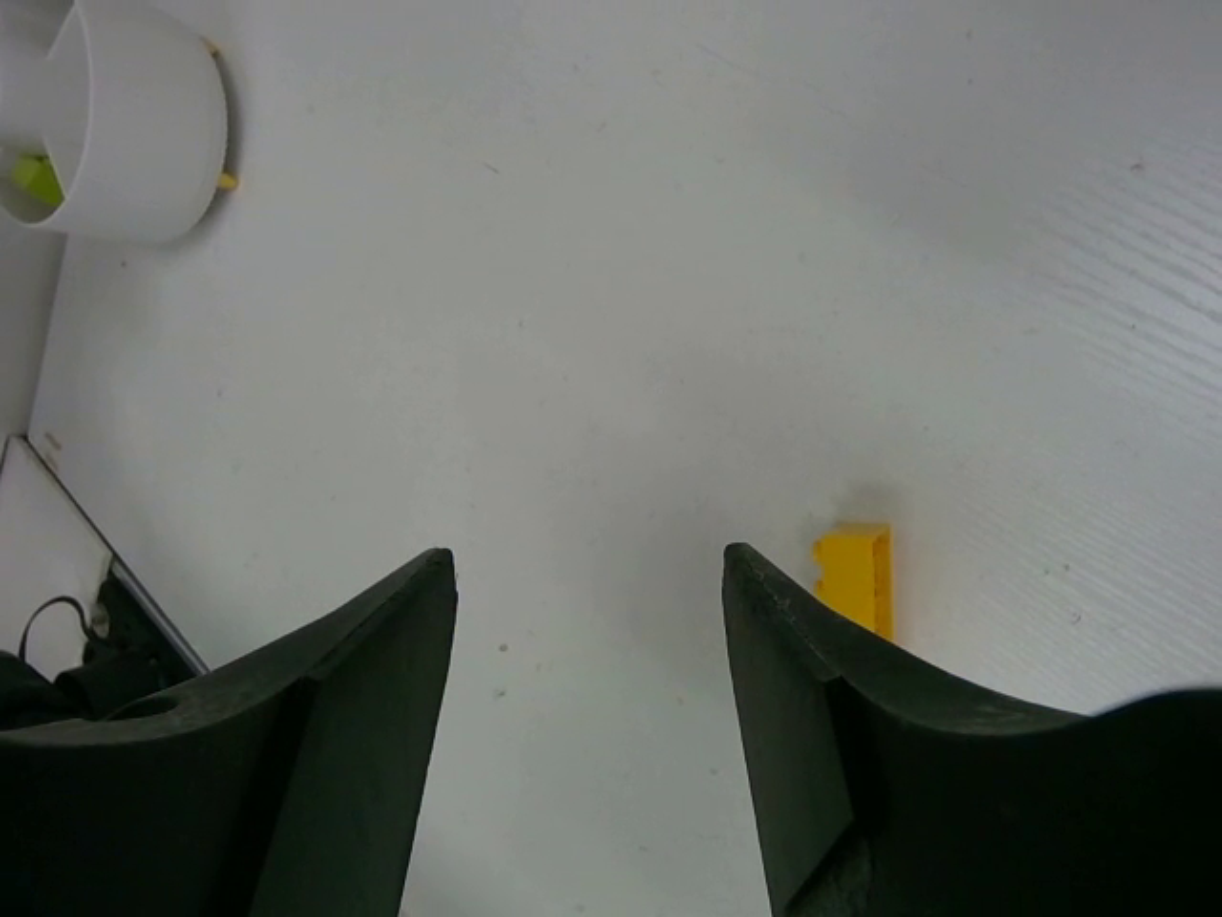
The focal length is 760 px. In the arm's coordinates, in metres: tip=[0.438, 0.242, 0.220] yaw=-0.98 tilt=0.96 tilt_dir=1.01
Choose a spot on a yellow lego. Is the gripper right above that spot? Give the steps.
Yellow lego: at (854, 553)
Going straight down, the gripper lands at: (831, 496)
Gap right in the picture ≈ 0.017 m
Gap up in the picture ≈ -0.018 m
Picture right, in the arm's axes = (cos(yaw), sin(yaw)) = (cos(-0.98), sin(-0.98)) = (0.557, -0.830)
Picture up, in the arm's axes = (-sin(yaw), cos(yaw)) = (0.830, 0.557)
Move = gap right * picture right + gap up * picture up = 0.017 * (0.557, -0.830) + (-0.018) * (0.830, 0.557) = (-0.005, -0.024) m
Goal = tip + move = (0.438, 0.242) + (-0.005, -0.024) = (0.433, 0.218) m
Distance to move = sqrt((-0.005)^2 + (-0.024)^2) = 0.025 m
Lined up (within 0.02 m)? 0.025 >= 0.02, so no
